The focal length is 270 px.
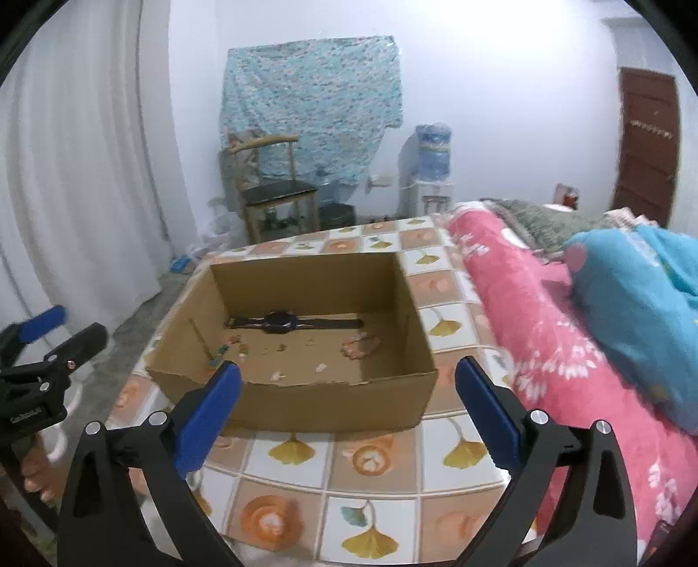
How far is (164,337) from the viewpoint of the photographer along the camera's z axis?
260 mm

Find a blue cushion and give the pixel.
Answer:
(633,279)

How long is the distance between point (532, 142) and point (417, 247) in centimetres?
192.4

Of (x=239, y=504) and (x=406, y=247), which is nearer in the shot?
(x=239, y=504)

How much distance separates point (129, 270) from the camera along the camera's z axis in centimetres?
113.9

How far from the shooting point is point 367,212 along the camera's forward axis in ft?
6.558

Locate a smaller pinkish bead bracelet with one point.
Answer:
[360, 347]

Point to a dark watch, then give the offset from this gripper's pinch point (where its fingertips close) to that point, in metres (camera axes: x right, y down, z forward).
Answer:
[284, 323], offset (-0.097, 0.017, 0.282)

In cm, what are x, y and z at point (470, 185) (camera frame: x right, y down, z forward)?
(96.9, -79.9, 180.0)

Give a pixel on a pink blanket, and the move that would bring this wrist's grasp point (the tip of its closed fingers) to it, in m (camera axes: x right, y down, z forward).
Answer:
(550, 349), offset (0.298, 0.052, 0.171)

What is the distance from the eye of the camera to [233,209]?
75.26 inches

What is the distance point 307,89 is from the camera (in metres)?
1.462

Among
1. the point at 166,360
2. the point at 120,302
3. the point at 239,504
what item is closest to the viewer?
the point at 239,504

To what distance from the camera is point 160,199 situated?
139.4 cm

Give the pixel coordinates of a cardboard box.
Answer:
[332,401]

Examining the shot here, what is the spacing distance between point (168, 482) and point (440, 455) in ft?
0.924

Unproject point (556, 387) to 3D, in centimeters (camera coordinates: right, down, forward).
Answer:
(27.8, 12.9, 25.5)

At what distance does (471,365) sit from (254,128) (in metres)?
2.055

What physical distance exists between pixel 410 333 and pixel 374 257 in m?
0.130

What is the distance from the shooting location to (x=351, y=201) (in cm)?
194.7

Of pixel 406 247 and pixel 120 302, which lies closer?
pixel 406 247

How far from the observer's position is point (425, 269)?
51.4 centimetres
